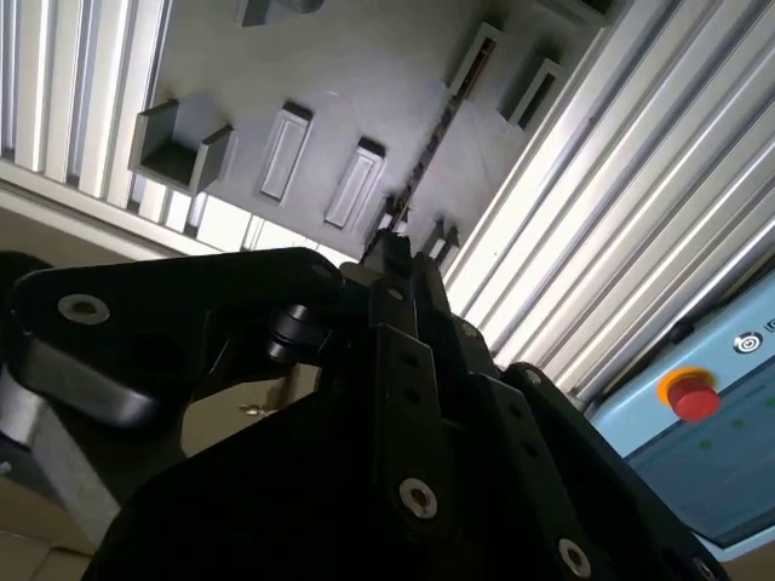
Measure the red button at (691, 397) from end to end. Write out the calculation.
True size: about 2.9 cm
Edges: (678, 380), (707, 417)
Apparent size = sqrt((707 - 678)^2 + (417 - 380)^2) = 47 px
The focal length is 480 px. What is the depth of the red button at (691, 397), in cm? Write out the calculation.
Distance = focal length * true size / apparent size = 480 * 2.9 / 47 = 29.6 cm
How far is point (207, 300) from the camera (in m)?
0.08
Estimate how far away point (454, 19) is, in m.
0.25
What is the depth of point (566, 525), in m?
0.07
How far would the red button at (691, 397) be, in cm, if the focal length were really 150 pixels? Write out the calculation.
Distance = focal length * true size / apparent size = 150 * 2.9 / 47 = 9.3 cm
